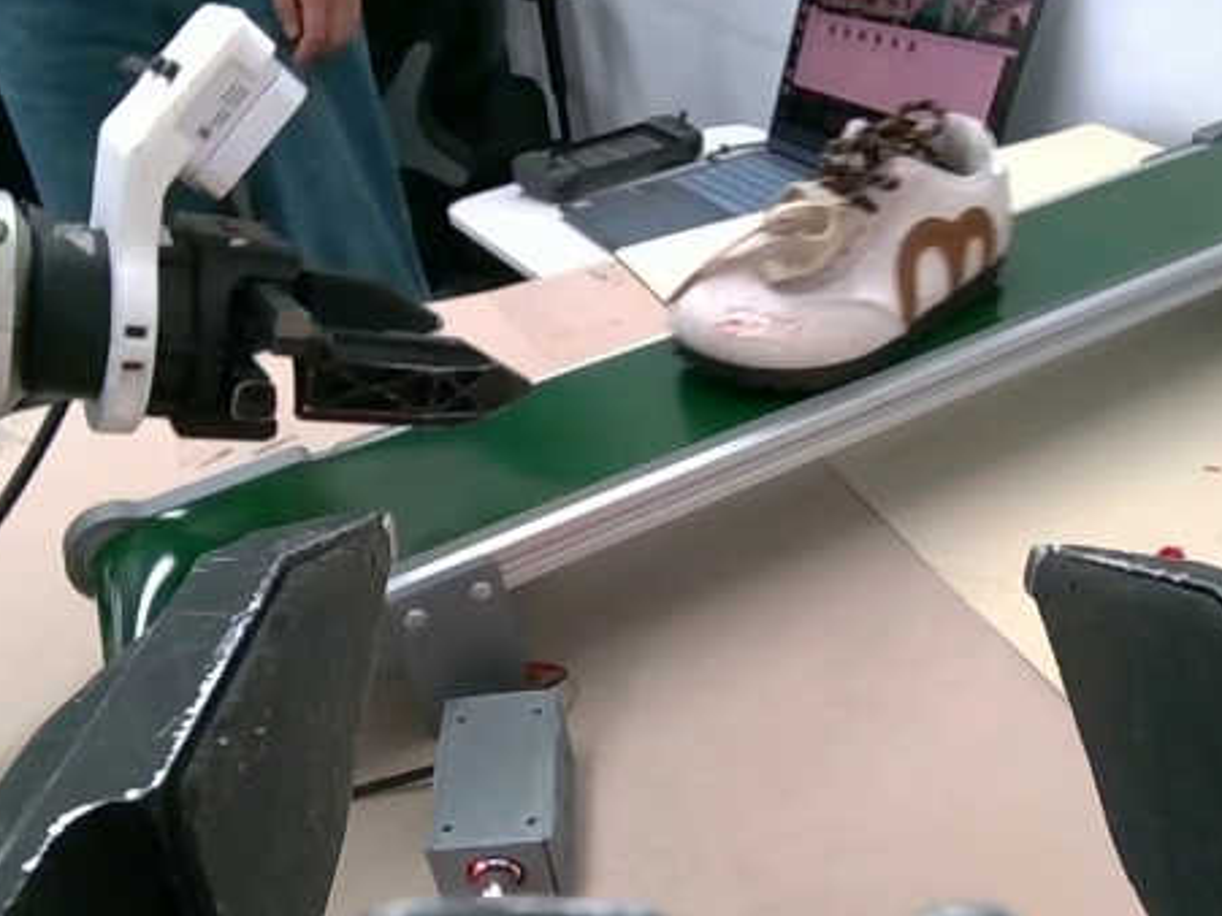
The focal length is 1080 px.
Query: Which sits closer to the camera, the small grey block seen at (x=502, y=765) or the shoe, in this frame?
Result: small grey block
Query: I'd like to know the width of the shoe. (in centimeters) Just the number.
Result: 7.4
